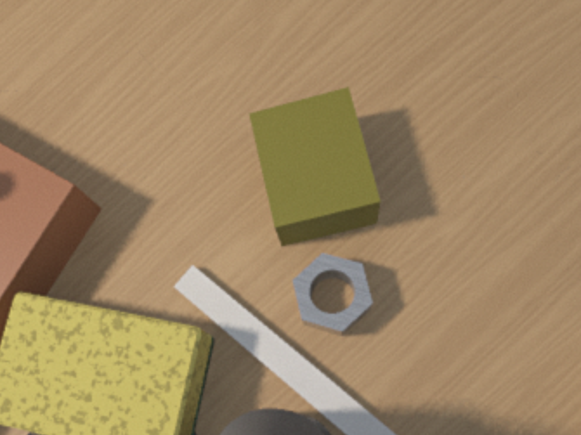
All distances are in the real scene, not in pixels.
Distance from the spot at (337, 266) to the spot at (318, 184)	2 in
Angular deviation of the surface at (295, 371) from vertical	90°
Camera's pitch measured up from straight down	19°
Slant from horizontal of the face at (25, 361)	0°
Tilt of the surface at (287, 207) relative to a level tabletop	0°
